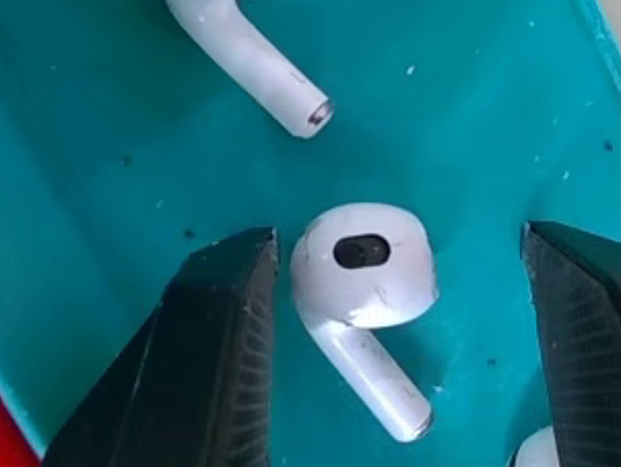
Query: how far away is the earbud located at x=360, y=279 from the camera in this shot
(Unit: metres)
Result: approximately 0.101 m
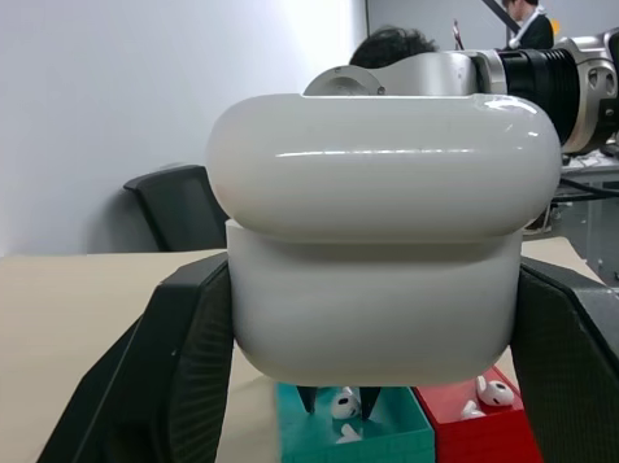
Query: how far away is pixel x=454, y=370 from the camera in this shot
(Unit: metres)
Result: approximately 0.086 m
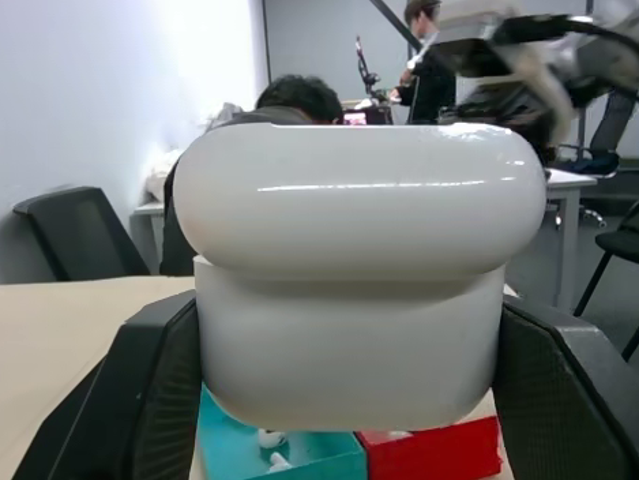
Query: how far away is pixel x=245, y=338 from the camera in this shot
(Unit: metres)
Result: approximately 0.084 m
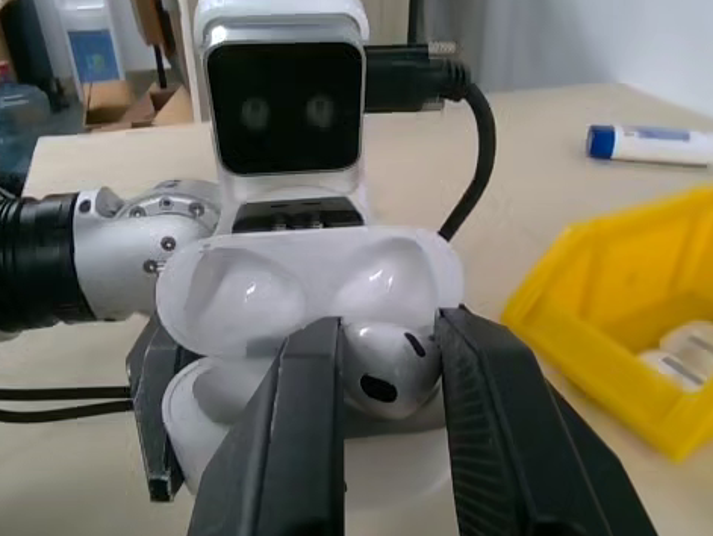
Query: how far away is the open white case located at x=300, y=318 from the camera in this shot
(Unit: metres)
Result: approximately 0.105 m
